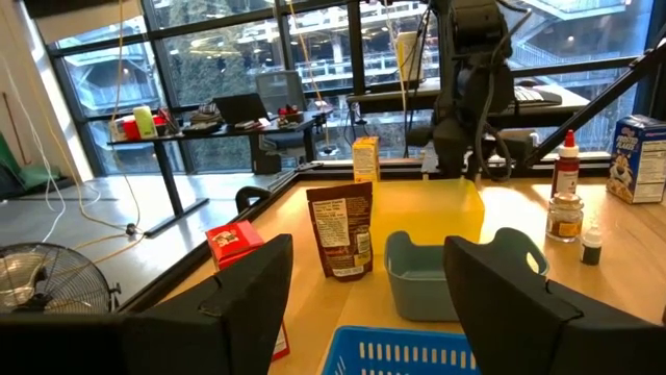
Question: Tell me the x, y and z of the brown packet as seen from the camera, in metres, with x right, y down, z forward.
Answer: (0.006, 0.015, 0.403)

